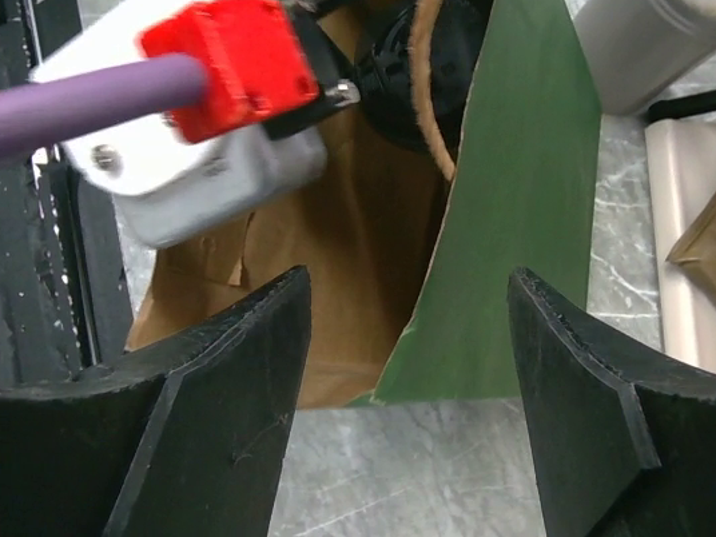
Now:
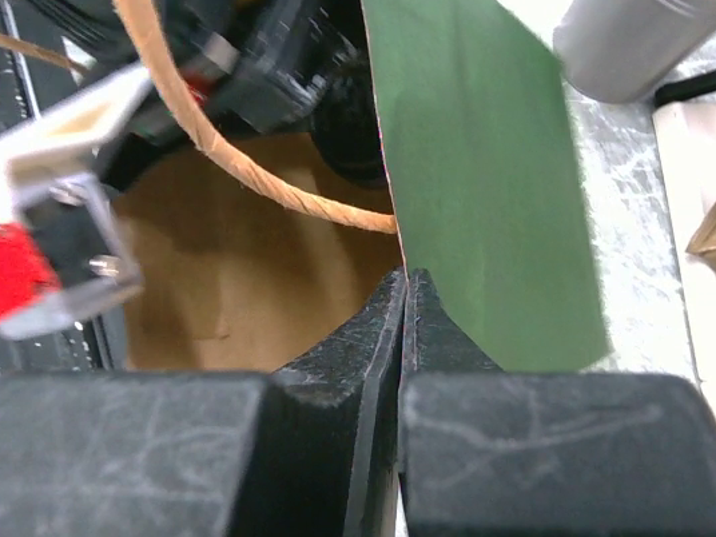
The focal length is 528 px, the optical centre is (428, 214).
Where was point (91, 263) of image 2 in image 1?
moved
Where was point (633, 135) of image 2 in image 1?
[625, 147]
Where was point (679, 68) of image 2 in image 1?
[673, 88]
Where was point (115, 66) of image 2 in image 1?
moved
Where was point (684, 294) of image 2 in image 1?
[660, 302]
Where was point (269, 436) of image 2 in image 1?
on the gripper
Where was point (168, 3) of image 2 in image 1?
moved
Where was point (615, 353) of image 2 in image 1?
hidden
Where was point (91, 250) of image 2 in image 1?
moved
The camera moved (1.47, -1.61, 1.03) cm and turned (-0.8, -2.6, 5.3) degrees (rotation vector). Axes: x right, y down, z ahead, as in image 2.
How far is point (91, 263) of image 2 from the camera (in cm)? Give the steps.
Same point in image 1: it moved, so can't triangulate
Estimated depth ≈ 12.5 cm
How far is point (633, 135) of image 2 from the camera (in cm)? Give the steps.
Same point in image 1: (625, 147)
Lens distortion: small
Without the rotation = (625, 147) rotated by (0.8, 2.6, -5.3) degrees = (646, 119)
Parallax in y = 119 − 135 = -16 px
Pixels from centre = 119 − 214 = -95 px
Depth = (focal length × move down − pixels from centre × move ahead) / parallax = (528 × (-1.61) − (-95) × 1.03) / (-16) = (-850.08 − (-97.85)) / (-16) = -752.23 / (-16) = 47.0 cm
